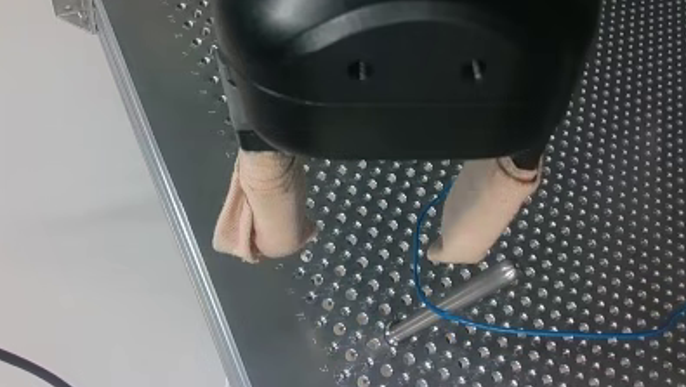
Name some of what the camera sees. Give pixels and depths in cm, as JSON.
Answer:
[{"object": "plain metal post", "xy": [454, 302], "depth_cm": 30.4}]

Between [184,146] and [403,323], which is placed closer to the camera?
[403,323]

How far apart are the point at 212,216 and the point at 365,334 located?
14.3cm

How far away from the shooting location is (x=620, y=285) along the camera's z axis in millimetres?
477

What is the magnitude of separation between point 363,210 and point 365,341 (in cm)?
10.7

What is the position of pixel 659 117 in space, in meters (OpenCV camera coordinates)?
(0.357, -0.086, 0.598)

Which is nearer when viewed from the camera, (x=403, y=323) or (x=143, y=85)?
(x=403, y=323)

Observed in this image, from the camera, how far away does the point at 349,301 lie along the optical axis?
39.3 cm

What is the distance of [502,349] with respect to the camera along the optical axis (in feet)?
1.353

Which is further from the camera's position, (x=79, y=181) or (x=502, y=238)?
(x=502, y=238)

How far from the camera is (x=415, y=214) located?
0.444m

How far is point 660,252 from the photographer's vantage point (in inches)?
19.99

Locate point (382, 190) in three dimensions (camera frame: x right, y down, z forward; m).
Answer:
(0.034, -0.003, 0.446)

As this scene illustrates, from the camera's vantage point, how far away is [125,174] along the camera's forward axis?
1.340 feet

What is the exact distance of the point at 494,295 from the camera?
43.2 centimetres

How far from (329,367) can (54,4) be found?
40.1 cm

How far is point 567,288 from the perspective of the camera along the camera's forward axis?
0.456m

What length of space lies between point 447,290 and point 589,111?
0.936ft
